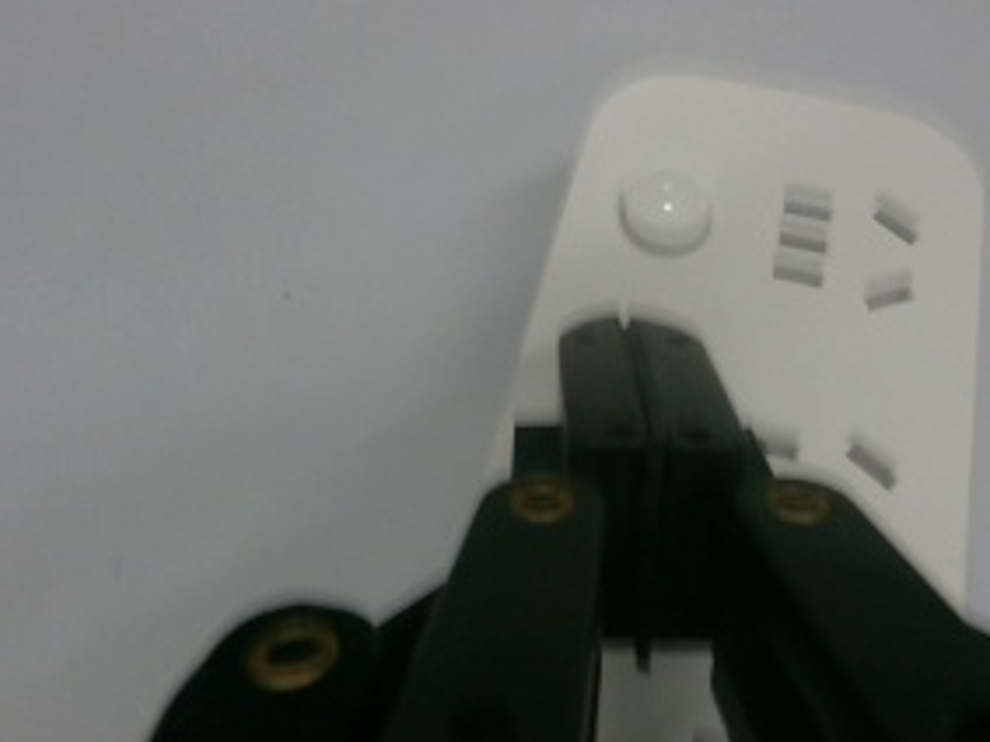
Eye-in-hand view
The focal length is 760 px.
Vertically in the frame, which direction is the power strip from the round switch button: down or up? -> Down.
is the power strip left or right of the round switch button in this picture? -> Right.
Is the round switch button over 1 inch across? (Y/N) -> N.
